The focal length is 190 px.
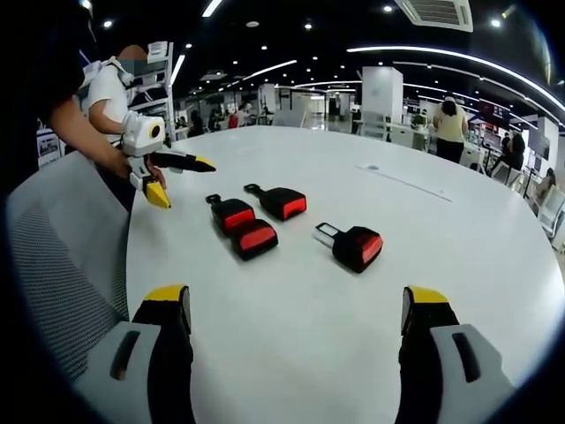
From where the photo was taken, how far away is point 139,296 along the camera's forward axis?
6.17 inches

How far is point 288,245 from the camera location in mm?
254

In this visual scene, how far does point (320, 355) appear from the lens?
0.403ft

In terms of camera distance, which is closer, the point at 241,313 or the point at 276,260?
the point at 241,313

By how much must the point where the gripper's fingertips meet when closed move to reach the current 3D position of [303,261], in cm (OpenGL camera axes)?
(1.4, -0.3, -10.1)

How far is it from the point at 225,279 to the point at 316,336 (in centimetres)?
12.0

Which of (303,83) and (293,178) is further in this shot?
(303,83)

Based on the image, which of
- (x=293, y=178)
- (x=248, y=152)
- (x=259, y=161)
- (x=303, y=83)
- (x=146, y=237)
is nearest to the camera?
(x=146, y=237)

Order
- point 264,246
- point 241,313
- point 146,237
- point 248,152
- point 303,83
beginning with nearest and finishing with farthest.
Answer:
1. point 241,313
2. point 264,246
3. point 146,237
4. point 248,152
5. point 303,83

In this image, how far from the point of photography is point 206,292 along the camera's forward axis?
180 millimetres

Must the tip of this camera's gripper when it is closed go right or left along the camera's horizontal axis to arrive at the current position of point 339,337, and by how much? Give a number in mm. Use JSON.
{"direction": "right", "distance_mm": 42}

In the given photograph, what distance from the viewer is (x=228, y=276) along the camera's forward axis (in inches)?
7.99

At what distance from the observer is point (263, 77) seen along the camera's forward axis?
226.44 inches

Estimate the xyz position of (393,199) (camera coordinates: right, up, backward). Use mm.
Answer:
(234, 24, -375)

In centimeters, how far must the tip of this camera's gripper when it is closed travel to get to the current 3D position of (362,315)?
8.6

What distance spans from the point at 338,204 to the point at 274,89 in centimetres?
733.1

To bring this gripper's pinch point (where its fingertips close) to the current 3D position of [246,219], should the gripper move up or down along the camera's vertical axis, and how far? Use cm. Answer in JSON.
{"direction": "up", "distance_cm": 4.8}

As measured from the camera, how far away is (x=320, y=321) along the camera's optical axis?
0.154m

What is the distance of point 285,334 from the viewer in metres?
0.143

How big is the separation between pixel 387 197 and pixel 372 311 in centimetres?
29.4

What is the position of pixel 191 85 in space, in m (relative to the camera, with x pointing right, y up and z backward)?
(-3.572, 4.551, -5.023)

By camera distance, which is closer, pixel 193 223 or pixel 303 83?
pixel 193 223

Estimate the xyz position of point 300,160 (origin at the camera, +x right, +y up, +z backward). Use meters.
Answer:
(0.039, 0.168, -0.619)

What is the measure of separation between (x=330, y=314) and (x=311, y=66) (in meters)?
6.788

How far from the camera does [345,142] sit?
0.954 metres

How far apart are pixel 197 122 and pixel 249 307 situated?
247.68 inches

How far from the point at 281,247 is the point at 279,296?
3.09 inches
